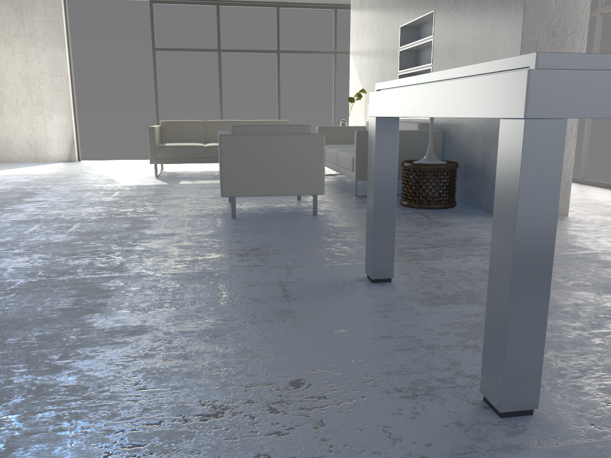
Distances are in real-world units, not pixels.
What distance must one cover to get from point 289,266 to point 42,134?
7122 mm

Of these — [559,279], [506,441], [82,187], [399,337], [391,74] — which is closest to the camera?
[506,441]

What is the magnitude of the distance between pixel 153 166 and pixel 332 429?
6975mm

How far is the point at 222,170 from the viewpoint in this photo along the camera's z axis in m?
3.69

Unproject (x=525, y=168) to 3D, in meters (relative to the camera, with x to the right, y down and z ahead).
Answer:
(0.48, -0.13, 1.16)

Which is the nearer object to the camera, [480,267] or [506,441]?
[506,441]

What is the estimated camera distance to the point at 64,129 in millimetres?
8266

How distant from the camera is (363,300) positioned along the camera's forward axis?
211cm

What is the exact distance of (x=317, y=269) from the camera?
2.54 m

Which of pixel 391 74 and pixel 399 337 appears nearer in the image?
pixel 399 337

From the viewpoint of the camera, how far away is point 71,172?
6.82 meters

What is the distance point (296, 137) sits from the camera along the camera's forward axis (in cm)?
373

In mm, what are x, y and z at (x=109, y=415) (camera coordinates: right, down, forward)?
(-484, 460, 1306)

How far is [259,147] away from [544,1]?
214 centimetres

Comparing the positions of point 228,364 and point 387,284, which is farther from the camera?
point 387,284

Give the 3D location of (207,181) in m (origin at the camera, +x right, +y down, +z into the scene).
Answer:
(-1.09, -0.53, 5.89)

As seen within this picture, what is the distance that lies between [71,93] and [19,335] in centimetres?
741

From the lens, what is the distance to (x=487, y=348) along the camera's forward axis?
1330mm

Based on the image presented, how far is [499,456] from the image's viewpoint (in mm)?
1147

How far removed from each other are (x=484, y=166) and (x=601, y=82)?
304cm

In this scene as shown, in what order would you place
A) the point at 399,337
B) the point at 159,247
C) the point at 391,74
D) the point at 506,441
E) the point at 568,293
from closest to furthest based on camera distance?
the point at 506,441, the point at 399,337, the point at 568,293, the point at 159,247, the point at 391,74

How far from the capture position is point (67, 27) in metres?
8.08

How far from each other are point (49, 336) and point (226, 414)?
813 mm
